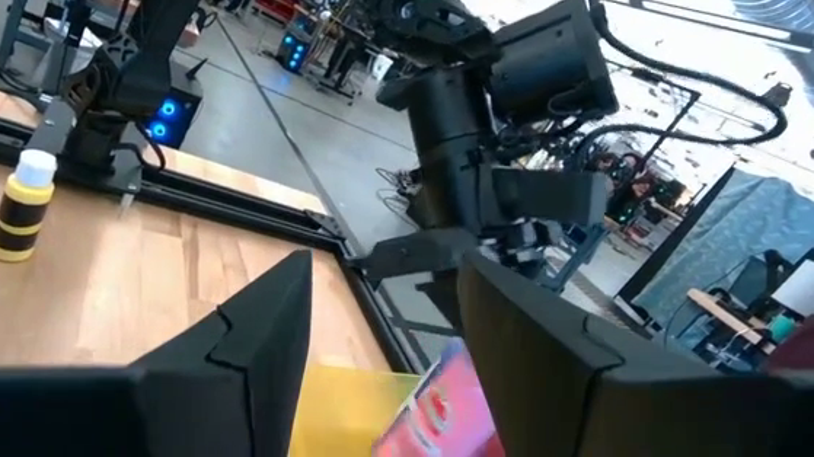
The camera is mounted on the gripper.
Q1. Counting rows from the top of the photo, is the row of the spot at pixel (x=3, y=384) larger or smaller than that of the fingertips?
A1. larger

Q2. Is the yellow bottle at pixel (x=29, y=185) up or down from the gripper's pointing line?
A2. down

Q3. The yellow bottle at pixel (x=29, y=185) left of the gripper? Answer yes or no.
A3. yes

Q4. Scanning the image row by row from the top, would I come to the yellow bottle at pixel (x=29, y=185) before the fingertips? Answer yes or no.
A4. yes

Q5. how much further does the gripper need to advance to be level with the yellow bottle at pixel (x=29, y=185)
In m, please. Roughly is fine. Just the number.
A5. 0.27

